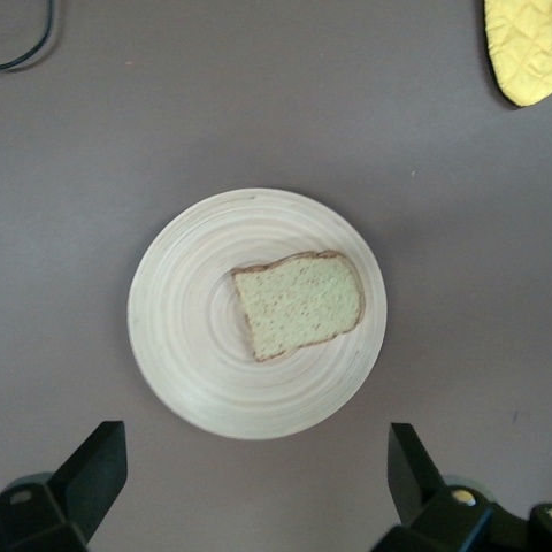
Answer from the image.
which is narrower irl: the slice or the plate located at <191, 344>?
Answer: the slice
Moving the plate located at <191, 344> toward the slice: is that a move to the left or to the right in this view?
Answer: right
